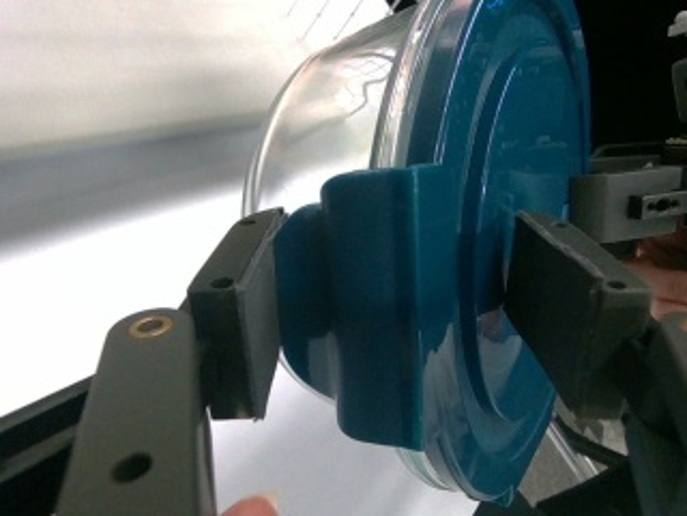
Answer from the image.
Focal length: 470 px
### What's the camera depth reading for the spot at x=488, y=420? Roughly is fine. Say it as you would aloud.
Thirteen centimetres

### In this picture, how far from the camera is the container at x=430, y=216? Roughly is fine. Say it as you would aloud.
Nine centimetres

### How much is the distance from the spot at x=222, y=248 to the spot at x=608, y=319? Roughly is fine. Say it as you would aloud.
Seven centimetres

